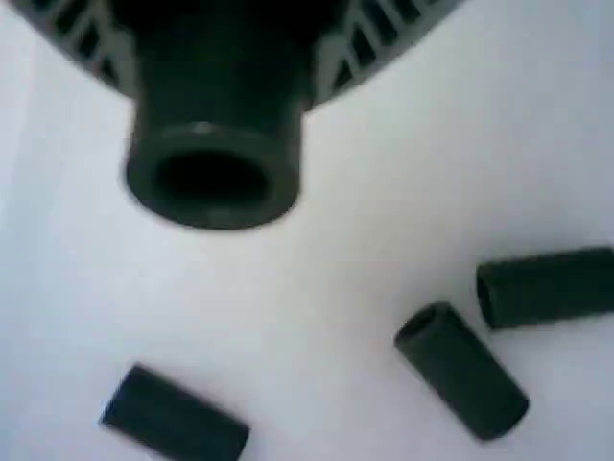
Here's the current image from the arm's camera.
pixel (475, 65) range from camera:
28.6 cm
range to pixel (420, 104):
28.1 cm
measured distance pixel (369, 124) to pixel (366, 341):
13.5 cm
estimated 3D distance, pixel (25, 241) to pixel (475, 65):
30.6 cm
depth to pixel (152, 355):
25.2 cm
camera-to-pixel (369, 124) distance:
28.0 cm
pixel (366, 341) camera distance:
25.0 cm
pixel (25, 241) distance to camera:
27.1 cm
